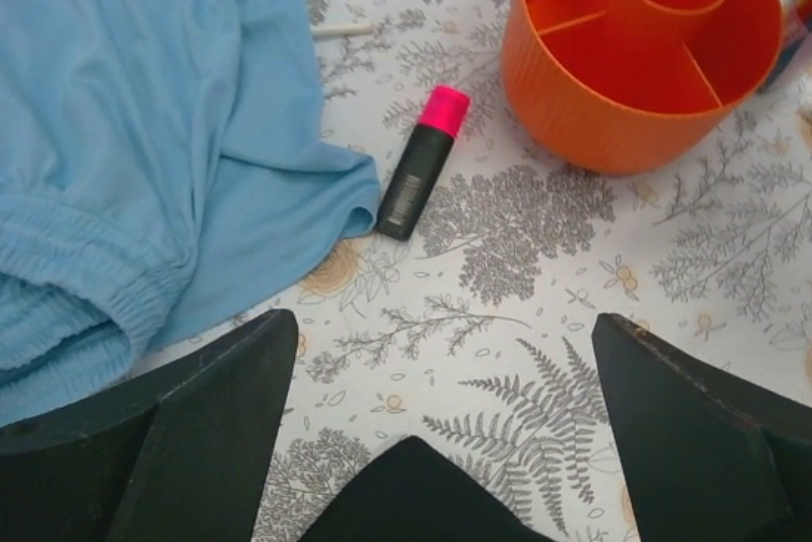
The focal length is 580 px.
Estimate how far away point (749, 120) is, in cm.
41.0
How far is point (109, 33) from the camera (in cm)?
35.4
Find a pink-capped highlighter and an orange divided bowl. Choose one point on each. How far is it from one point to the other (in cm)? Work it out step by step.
Pink-capped highlighter: pixel (433, 138), depth ≈ 36.2 cm
Orange divided bowl: pixel (645, 21), depth ≈ 29.4 cm
Difference in the image plane ≈ 12.0 cm
Depth difference = 36.2 − 29.4 = 6.8 cm
Distance = √(difference in the image plane² + depth difference²) = √(12.0² + 6.8²) = 13.8 cm
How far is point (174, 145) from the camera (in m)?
0.346
